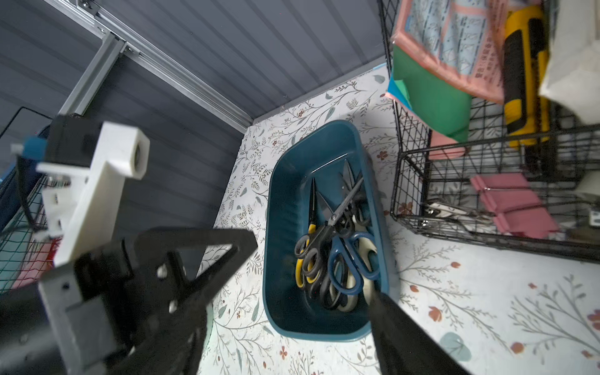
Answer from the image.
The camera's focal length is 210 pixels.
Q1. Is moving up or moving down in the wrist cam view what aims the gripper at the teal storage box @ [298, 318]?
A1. down

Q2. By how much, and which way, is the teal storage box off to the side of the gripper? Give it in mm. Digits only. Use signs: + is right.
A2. +9

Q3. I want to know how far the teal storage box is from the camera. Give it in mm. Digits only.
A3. 273

